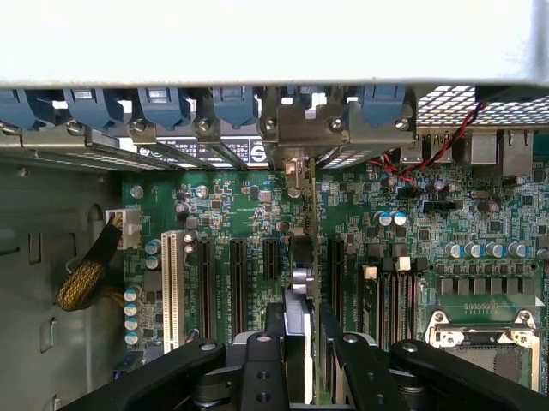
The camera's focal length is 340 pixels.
What's the distance to the spot at (548, 262) from the camera position? Tell me briefly. Close to 215 millimeters.
I'd like the distance from the camera to the spot at (194, 265). Tell me briefly. It's about 215 millimeters away.
How far apart, point to point, are the spot at (194, 265) and the spot at (548, 262)? Tell me briefly. roughly 228 millimeters
distance camera the spot at (519, 324)
Tell me briefly. Somewhere near 215 millimeters.
